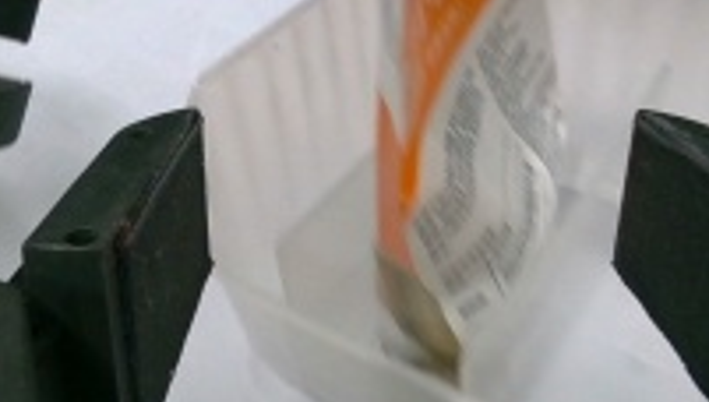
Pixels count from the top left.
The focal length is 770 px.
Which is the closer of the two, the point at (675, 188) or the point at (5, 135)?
The point at (675, 188)
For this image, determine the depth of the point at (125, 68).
Approx. 0.38 metres
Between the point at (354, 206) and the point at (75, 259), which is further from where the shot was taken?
The point at (354, 206)
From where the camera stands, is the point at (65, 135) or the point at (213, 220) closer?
The point at (213, 220)
